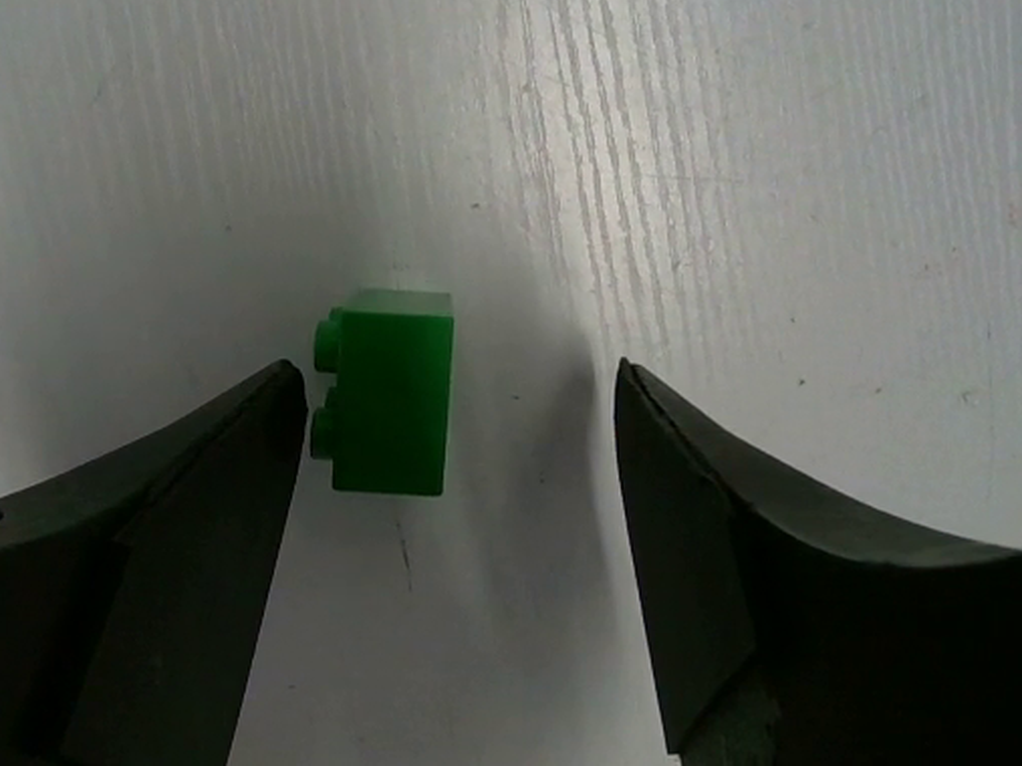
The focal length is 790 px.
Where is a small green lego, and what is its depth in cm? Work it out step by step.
Position in the image: (390, 390)
Opposite edges: (330, 388), (451, 395)
Size in the image = sqrt((451 - 330)^2 + (395 - 388)^2) = 121 px
Physical size ≈ 2.1 cm
Distance from the camera = focal length * physical size / size in the image = 790 * 2.1 / 121 = 13.7 cm
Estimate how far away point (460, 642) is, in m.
0.17
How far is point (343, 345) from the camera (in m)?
0.13
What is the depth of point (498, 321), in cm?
16.5
